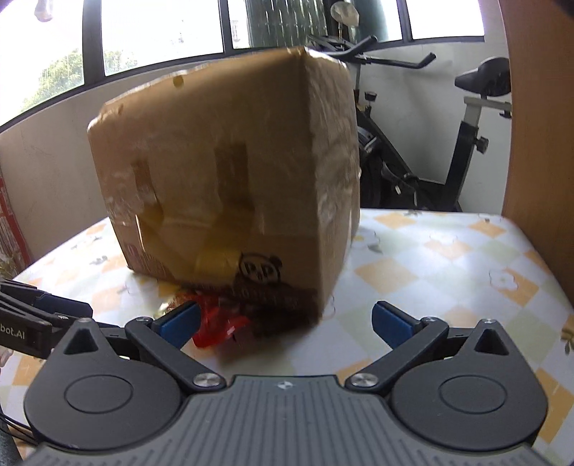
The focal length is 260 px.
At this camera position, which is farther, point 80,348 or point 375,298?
point 375,298

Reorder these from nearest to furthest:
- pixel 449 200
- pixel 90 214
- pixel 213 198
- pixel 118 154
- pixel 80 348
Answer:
pixel 80 348
pixel 213 198
pixel 118 154
pixel 449 200
pixel 90 214

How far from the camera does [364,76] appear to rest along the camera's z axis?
1238mm

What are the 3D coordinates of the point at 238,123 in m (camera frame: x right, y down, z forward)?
(-0.033, -0.078, 0.170)

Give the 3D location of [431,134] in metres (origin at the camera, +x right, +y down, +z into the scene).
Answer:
(0.665, -0.474, 1.030)

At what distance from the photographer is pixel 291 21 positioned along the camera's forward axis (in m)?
1.31

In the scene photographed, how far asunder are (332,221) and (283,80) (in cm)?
12.3

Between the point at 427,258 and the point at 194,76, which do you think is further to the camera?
the point at 427,258

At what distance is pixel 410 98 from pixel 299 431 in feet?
4.48

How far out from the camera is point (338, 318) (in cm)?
23.3

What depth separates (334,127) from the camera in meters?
0.20

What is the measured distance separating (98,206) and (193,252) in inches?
44.78

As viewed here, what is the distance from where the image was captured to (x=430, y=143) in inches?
41.36

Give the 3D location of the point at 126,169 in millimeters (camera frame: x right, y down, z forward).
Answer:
(-168, -72, 241)

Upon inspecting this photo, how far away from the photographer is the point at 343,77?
0.756ft

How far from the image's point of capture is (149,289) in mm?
307

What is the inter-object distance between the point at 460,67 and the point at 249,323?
46.97 inches

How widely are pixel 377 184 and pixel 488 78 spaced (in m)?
0.69

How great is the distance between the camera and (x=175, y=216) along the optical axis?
0.24m

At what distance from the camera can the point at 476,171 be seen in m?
0.88

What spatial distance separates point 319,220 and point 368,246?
0.17 metres

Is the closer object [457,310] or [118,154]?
[457,310]

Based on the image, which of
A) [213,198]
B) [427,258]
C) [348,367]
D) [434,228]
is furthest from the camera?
[434,228]
